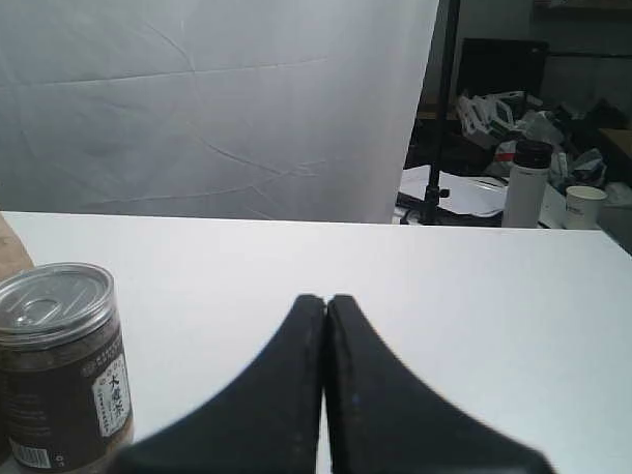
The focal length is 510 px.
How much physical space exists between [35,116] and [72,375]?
2.703 ft

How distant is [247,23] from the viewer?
0.876 m

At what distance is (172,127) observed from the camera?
0.955m

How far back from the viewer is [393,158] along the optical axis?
102.1 cm

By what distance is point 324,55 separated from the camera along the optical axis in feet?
3.003

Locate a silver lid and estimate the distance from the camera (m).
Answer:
(52,301), 0.299 m

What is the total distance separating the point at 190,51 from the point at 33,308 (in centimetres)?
70.7

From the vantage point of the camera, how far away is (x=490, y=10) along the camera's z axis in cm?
317.8

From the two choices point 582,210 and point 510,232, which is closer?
point 510,232

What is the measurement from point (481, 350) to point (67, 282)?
1.097 ft

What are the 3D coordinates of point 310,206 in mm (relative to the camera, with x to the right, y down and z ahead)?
(-12, -63, 1046)

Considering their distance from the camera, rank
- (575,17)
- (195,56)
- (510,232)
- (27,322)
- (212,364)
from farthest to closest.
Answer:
(575,17) > (195,56) > (510,232) > (212,364) > (27,322)

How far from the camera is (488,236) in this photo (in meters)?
0.660

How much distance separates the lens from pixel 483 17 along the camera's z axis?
3.196 meters

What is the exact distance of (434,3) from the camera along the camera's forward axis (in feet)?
3.029

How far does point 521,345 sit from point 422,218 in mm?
588

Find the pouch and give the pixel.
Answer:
(3, 252)

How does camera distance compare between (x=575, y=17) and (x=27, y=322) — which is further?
(x=575, y=17)

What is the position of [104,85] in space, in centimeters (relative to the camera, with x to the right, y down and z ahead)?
(-38.3, -27.5, 92.3)
